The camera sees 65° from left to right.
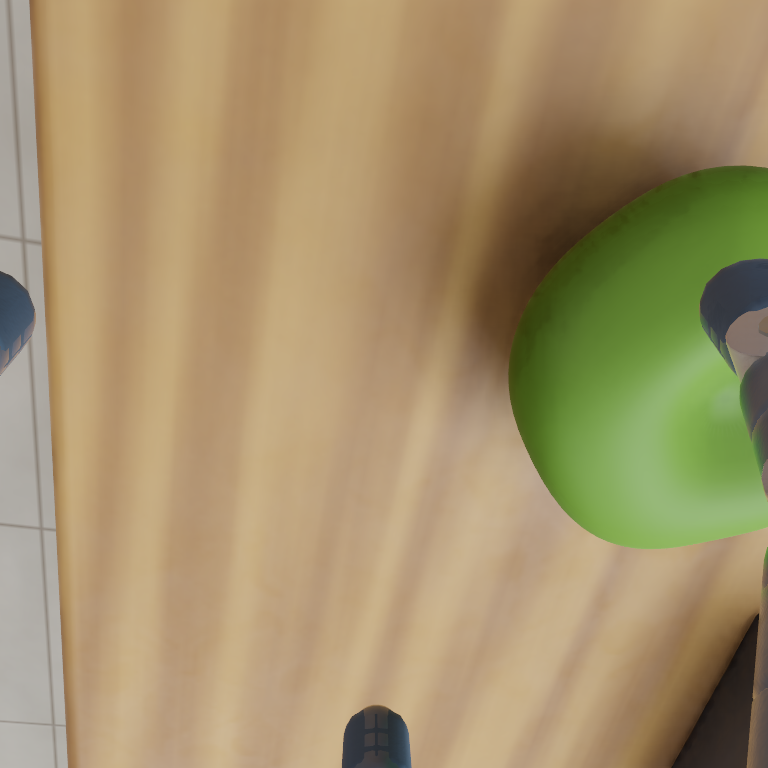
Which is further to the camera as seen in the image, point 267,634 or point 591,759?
point 591,759

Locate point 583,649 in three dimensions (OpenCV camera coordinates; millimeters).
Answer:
(108, 144, 327)

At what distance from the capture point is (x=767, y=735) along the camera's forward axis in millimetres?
53

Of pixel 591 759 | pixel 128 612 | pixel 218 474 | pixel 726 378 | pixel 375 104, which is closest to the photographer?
pixel 726 378

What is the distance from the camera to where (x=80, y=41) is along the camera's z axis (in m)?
0.201

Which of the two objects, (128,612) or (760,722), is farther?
(128,612)

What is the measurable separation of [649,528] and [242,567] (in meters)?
0.188

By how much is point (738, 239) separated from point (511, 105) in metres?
0.093

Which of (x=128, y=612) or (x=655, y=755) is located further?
(x=655, y=755)

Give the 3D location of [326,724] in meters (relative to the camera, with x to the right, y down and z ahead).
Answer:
(-0.032, 0.192, 0.342)

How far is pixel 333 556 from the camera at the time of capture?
0.294 meters

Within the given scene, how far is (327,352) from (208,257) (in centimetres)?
5.9

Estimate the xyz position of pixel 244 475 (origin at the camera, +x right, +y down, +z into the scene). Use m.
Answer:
(-0.063, 0.041, 0.273)

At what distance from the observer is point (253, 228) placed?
22.8 centimetres

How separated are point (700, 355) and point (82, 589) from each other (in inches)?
11.31

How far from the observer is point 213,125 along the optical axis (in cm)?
21.3

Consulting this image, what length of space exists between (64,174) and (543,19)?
0.176 metres

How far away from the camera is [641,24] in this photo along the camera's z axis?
8.14 inches

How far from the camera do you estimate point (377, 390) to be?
0.258 m

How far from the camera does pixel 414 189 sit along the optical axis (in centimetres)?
22.5

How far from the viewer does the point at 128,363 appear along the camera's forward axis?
24.8 cm

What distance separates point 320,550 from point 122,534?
0.092 metres

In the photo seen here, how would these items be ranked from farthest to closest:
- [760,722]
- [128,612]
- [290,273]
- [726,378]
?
1. [128,612]
2. [290,273]
3. [726,378]
4. [760,722]
